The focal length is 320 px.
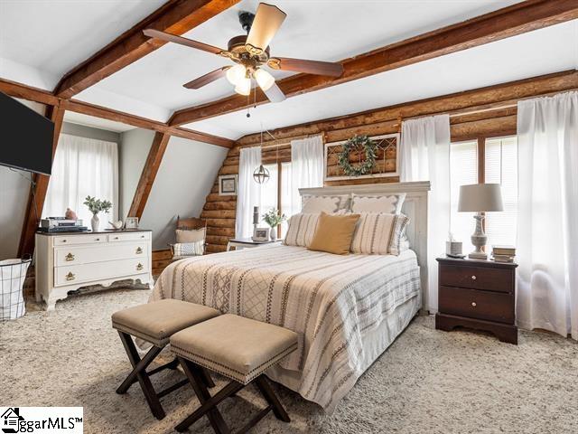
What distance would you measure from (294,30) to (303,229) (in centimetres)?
195

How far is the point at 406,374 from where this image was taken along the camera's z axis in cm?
218

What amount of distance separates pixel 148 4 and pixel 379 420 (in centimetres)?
288

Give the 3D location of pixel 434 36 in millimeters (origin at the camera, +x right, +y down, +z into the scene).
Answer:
(1096, -1354, 2389)

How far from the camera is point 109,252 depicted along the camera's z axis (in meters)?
4.11

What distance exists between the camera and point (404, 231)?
3.30 m

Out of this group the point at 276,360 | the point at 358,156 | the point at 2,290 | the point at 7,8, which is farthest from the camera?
the point at 358,156

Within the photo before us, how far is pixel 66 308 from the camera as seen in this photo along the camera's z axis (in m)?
3.60

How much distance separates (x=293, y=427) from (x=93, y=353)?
5.74ft

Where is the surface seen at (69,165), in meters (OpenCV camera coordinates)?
(-3.19, -0.74, 4.64)

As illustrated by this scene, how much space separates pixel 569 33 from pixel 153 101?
4117 mm

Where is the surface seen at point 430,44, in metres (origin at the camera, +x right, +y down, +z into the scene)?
(1.07, -1.31, 2.41)

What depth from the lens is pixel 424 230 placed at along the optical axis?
3.43 m

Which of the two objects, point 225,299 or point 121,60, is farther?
point 121,60

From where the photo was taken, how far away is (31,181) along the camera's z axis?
3.57 metres

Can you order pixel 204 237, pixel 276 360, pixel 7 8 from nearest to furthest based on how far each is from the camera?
pixel 276 360 → pixel 7 8 → pixel 204 237

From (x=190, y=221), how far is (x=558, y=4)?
5239mm

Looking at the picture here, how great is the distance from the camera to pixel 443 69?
117 inches

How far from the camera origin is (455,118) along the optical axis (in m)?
3.59

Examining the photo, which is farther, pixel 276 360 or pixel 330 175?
pixel 330 175

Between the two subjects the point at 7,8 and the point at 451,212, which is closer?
the point at 7,8

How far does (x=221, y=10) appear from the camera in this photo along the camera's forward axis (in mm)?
1869

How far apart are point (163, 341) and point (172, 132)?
3514 millimetres
